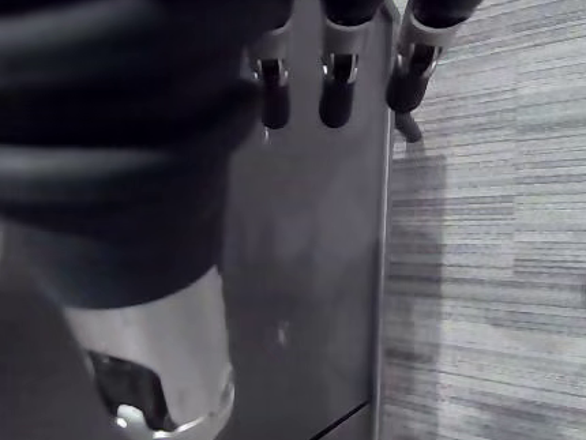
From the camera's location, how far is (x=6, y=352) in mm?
132

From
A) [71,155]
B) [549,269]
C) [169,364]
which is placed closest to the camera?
[71,155]

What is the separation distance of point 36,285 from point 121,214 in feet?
0.35

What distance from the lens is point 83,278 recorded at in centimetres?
6.7

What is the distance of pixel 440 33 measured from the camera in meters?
0.12

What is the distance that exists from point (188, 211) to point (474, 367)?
0.60m

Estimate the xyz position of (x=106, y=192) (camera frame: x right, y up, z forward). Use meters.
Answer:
(-0.027, 0.004, 0.058)

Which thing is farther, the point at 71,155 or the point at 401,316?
the point at 401,316

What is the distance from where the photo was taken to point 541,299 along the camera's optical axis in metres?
0.55

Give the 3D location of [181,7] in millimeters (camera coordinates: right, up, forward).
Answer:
(-13, 25, 48)

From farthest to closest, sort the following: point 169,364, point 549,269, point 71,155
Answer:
point 549,269
point 169,364
point 71,155

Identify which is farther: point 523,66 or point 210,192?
point 523,66

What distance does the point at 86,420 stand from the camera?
153mm

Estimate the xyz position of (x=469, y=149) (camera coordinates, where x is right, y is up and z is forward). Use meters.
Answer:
(0.264, 0.106, 0.631)

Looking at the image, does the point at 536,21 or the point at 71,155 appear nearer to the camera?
the point at 71,155

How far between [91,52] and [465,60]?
2.378ft

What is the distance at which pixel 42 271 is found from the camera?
69mm

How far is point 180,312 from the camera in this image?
2.98 inches

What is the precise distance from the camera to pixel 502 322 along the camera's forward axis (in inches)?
22.15

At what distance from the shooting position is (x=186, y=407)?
85 millimetres

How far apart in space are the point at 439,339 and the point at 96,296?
0.60 m

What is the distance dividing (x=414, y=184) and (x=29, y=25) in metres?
0.66
